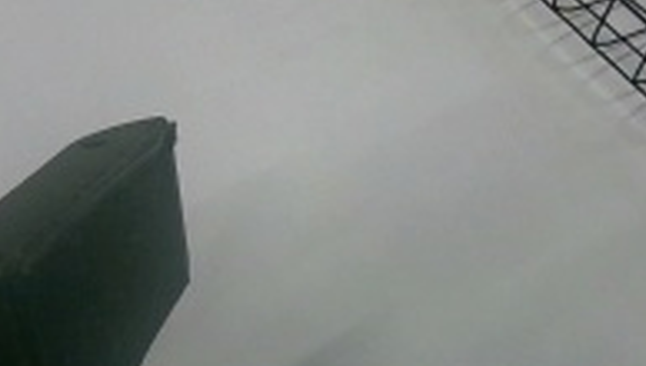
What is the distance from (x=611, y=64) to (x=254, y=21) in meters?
0.082

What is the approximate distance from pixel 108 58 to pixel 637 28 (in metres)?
0.120

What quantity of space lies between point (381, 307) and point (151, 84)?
7.1cm

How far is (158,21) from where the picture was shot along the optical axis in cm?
17.1

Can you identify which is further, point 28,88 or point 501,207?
point 28,88

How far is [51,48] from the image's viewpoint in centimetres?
16.7

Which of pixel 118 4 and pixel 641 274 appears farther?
pixel 118 4

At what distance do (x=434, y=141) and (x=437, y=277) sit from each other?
32mm

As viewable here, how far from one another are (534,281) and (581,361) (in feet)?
0.053

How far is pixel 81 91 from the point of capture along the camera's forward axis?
15.8cm

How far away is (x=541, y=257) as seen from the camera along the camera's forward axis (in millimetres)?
128

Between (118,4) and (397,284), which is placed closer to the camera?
(397,284)

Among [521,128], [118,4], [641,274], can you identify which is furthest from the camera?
[118,4]

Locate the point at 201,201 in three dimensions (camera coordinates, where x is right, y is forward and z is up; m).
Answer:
(-0.022, 0.140, -0.003)

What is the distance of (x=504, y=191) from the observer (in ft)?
0.451

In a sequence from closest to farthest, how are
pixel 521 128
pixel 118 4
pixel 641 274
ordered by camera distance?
1. pixel 641 274
2. pixel 521 128
3. pixel 118 4

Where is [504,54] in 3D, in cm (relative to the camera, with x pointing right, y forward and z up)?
(4.1, 16.0, 2.9)

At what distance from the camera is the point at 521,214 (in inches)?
5.28

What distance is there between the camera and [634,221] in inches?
5.17

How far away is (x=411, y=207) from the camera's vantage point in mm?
136

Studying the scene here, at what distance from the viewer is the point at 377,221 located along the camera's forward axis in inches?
5.31

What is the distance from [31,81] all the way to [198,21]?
0.121 ft

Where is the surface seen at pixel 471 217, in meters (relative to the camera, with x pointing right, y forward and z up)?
(0.028, 0.134, -0.007)
